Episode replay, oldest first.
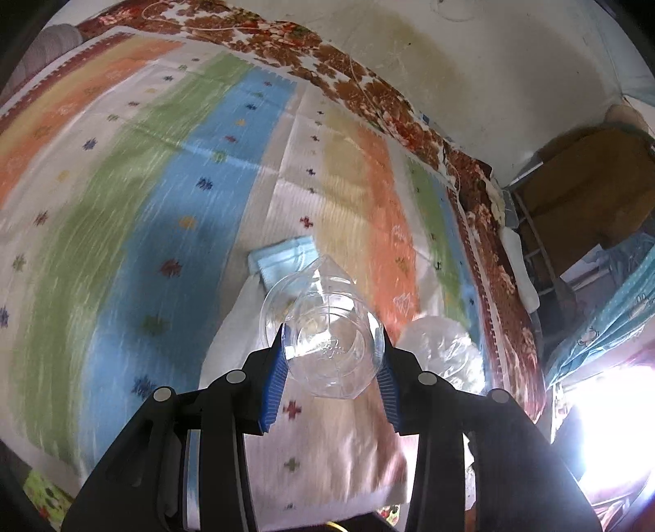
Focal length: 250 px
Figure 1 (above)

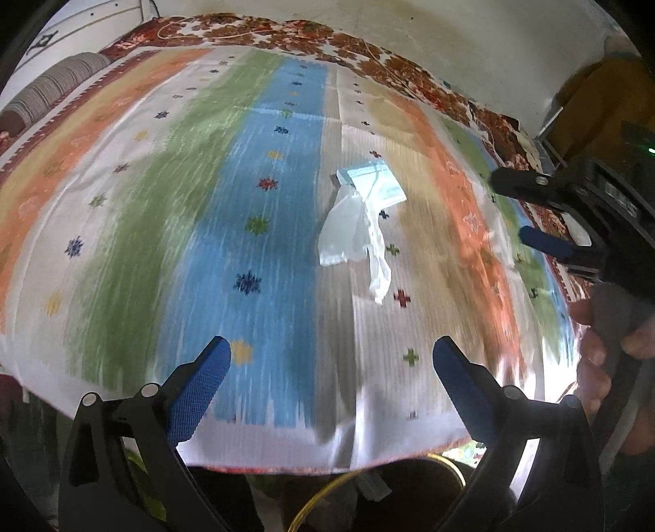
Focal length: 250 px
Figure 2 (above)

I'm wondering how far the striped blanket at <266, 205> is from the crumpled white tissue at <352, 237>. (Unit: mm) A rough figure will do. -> roughly 99 mm
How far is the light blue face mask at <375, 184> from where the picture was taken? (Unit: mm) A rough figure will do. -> roughly 303 mm
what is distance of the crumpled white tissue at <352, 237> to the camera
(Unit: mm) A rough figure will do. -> roughly 206 mm
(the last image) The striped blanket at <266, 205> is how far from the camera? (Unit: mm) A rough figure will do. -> roughly 243 mm
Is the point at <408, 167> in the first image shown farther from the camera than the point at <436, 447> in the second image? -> yes
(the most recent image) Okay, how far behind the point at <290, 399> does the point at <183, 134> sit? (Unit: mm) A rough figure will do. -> roughly 87 mm
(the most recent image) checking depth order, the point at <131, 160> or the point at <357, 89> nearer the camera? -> the point at <131, 160>
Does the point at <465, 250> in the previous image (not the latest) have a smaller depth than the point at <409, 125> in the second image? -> no
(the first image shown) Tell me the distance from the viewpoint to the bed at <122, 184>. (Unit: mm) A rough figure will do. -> roughly 202 mm
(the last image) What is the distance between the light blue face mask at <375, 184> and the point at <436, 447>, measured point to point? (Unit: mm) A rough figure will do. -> roughly 309 mm
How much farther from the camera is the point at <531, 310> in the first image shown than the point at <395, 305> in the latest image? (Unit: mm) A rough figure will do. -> 564 mm
